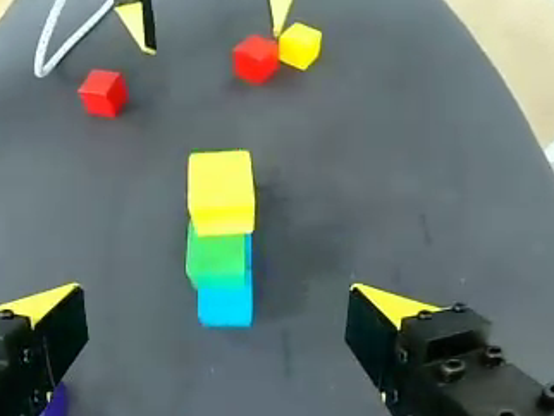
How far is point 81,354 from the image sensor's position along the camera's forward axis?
19.9 centimetres

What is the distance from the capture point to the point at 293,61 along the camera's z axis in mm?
332

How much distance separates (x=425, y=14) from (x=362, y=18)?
4.09 inches

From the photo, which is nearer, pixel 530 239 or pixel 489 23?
pixel 530 239

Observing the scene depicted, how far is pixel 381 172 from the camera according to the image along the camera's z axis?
0.28 metres

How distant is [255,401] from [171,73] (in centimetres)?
29.3

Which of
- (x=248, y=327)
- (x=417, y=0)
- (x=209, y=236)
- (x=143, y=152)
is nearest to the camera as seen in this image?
(x=209, y=236)

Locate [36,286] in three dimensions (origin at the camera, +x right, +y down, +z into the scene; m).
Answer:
(-0.168, 0.062, 0.216)

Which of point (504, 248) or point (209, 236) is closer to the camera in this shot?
point (209, 236)

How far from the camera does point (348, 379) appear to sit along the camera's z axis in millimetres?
207

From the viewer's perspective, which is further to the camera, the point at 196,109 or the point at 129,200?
the point at 196,109

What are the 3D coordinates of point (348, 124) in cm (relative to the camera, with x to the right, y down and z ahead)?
(6.2, -7.0, 30.4)

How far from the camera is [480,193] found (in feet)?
0.91

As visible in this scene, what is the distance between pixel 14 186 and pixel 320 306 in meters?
0.26

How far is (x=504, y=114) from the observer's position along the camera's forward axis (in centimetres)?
32.7

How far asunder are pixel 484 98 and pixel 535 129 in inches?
58.84

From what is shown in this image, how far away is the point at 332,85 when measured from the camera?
0.33 m

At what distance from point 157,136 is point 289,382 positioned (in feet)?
0.70

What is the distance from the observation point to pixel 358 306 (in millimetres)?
102

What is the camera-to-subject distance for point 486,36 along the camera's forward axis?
1.73m

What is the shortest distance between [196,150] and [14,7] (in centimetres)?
44.0

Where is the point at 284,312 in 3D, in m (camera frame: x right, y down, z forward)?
(0.006, 0.067, 0.227)

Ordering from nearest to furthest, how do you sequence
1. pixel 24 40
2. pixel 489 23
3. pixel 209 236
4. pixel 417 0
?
pixel 209 236 → pixel 24 40 → pixel 417 0 → pixel 489 23
